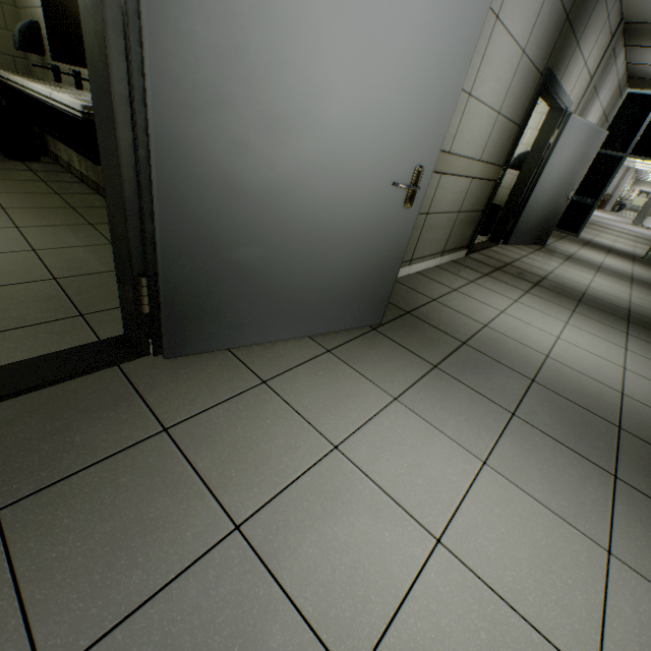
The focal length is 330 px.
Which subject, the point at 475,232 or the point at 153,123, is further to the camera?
the point at 475,232

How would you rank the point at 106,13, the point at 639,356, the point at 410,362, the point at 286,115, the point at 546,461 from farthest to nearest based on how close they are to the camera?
the point at 639,356 → the point at 410,362 → the point at 546,461 → the point at 286,115 → the point at 106,13

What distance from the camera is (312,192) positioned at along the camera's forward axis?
154 centimetres

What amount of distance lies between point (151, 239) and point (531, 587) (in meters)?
1.90

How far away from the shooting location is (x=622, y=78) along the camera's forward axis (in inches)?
261

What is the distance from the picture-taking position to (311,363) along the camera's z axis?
6.15 ft

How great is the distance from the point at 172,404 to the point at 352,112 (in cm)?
151

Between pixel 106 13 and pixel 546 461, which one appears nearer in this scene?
pixel 106 13

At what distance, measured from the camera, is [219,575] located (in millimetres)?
951

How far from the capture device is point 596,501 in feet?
4.76

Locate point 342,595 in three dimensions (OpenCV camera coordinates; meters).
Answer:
(0.05, 0.80, 0.97)

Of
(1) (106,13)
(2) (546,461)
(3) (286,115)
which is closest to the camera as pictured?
(1) (106,13)

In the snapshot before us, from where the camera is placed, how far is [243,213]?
1.42 metres

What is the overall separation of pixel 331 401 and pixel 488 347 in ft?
4.89

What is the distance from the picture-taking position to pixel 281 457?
1.32m

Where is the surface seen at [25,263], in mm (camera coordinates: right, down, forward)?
(-1983, -407, 2154)

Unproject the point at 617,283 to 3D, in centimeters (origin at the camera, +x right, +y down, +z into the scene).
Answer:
(468, -68, 521)

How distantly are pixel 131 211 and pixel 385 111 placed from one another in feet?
3.91

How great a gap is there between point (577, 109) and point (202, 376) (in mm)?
6941

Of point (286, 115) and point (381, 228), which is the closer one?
point (286, 115)

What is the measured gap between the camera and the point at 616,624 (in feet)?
3.46

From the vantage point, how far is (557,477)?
5.01 feet

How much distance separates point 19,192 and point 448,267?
184 inches
